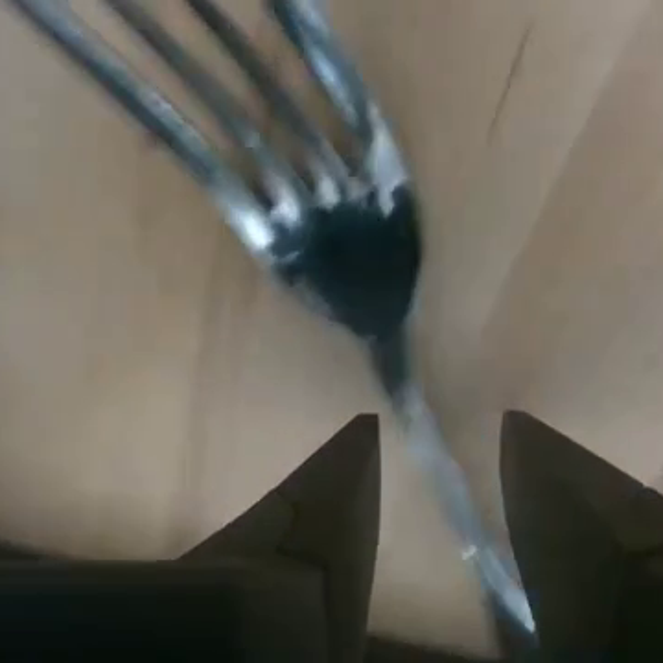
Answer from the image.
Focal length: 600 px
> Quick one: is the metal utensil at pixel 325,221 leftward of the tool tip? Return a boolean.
True
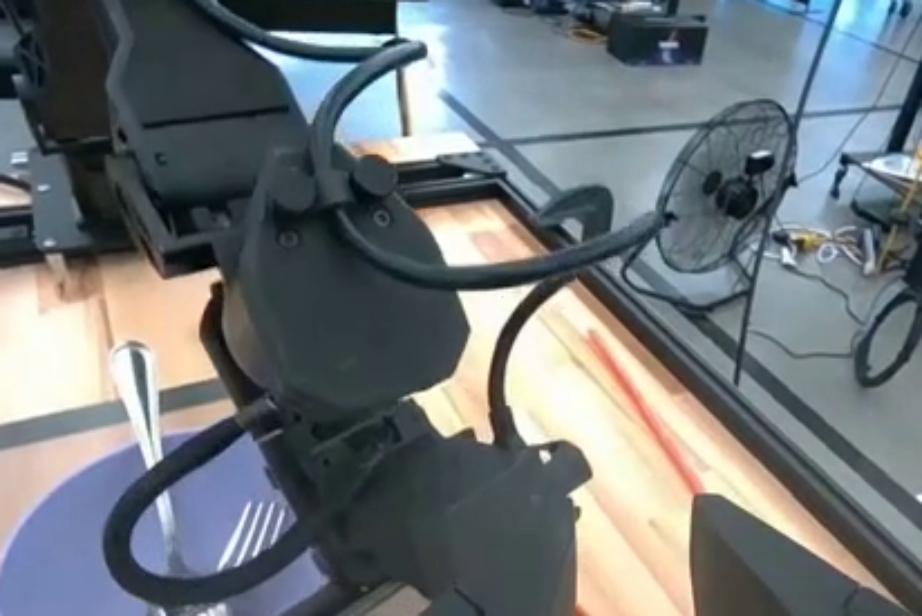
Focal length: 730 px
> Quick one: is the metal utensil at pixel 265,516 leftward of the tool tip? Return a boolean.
True
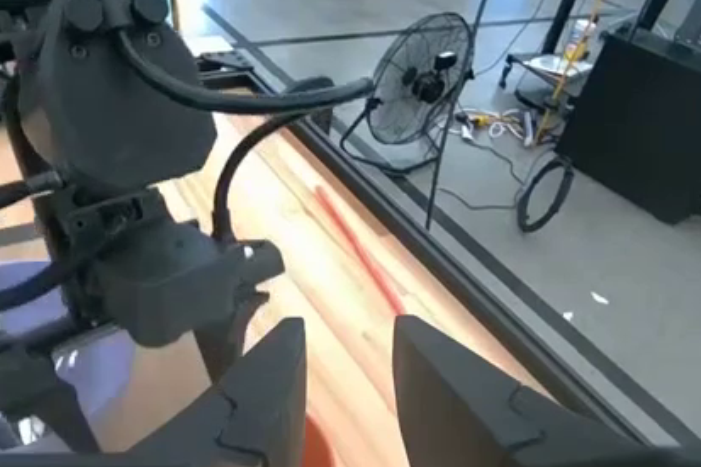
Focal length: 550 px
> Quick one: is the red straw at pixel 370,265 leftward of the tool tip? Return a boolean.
False
